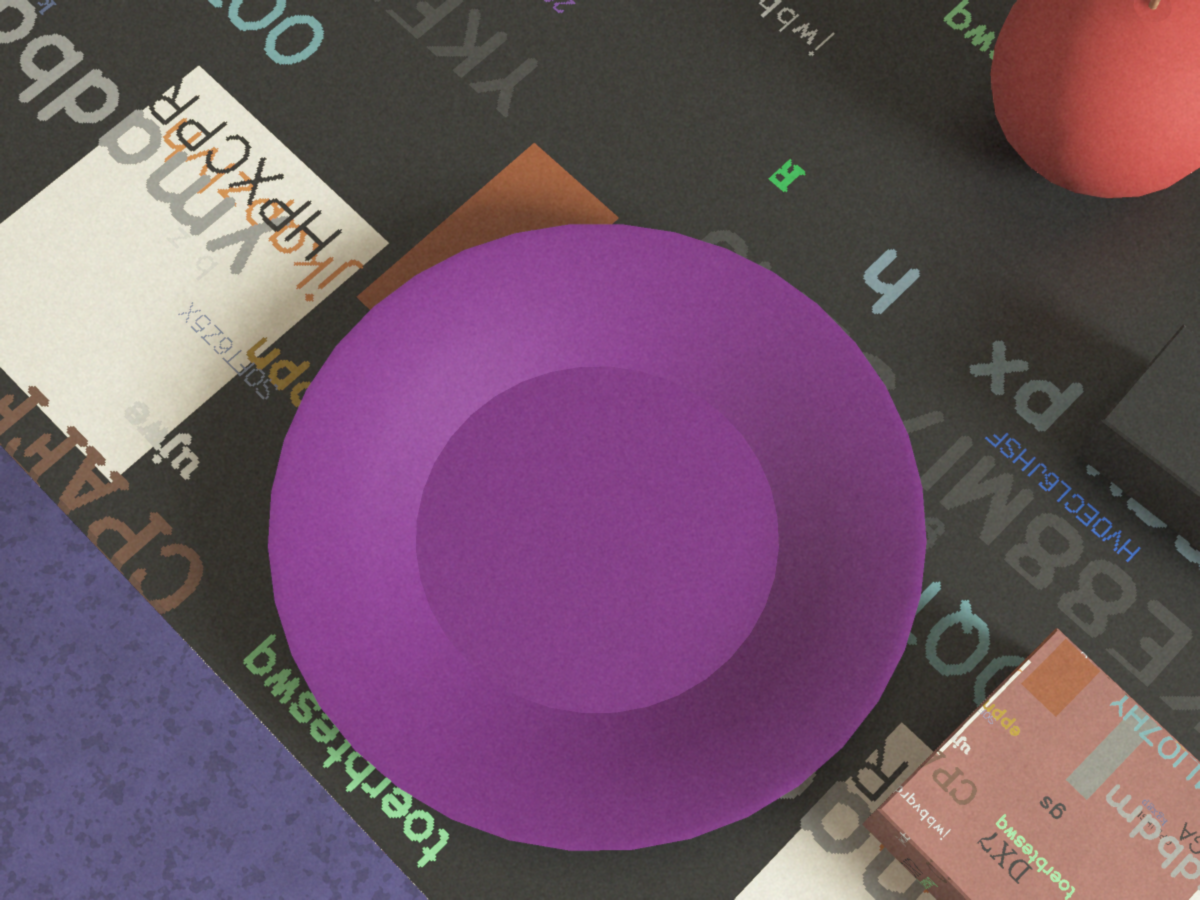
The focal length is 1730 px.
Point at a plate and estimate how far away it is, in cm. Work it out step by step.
Position in the image: (597, 537)
Edges: (269, 537), (925, 537)
Size in the image = 925 - 269 = 656 px
Actual size ~ 19.5 cm
Distance from the camera = focal length * actual size / size in the image = 1730 * 19.5 / 656 = 51.4 cm
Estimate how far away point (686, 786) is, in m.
0.49
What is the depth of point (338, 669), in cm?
50.3
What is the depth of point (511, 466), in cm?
53.9
